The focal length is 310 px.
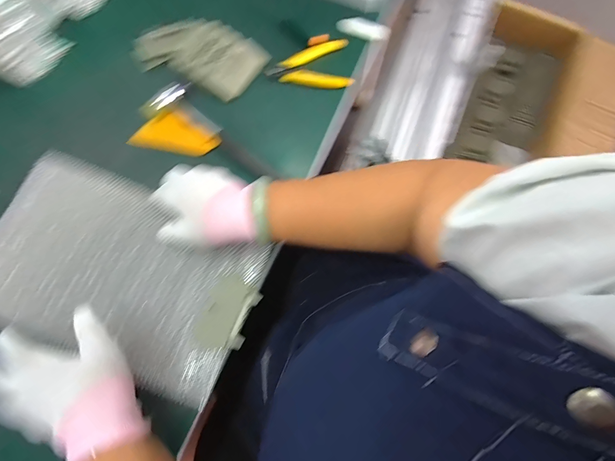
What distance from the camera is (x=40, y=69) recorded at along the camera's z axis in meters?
0.455

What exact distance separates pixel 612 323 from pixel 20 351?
1.406 ft

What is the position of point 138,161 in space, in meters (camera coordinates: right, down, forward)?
(-0.280, -0.115, 0.514)

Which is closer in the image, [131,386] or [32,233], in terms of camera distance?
[131,386]

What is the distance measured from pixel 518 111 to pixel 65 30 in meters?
0.936

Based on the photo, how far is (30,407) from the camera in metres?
0.272

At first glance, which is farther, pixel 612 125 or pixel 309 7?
pixel 612 125

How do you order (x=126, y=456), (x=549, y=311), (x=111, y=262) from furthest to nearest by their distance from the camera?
(x=111, y=262) → (x=126, y=456) → (x=549, y=311)

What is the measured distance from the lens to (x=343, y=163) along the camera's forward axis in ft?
2.053

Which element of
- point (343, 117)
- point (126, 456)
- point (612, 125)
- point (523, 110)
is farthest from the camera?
point (523, 110)

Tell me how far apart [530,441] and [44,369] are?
14.26 inches

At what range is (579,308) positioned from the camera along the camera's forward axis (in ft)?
0.455

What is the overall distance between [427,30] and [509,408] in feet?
2.474

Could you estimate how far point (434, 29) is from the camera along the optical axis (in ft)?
2.190

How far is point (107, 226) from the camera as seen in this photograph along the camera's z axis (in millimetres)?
404

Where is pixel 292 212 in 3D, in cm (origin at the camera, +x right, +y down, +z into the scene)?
(-1.5, -1.8, 31.4)

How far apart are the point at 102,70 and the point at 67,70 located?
0.050 m

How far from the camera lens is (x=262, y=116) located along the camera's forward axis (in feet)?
1.522

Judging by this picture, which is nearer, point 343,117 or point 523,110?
point 343,117

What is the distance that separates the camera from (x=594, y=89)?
84.1 cm

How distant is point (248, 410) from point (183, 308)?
194 millimetres

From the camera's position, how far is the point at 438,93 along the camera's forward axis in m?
0.644
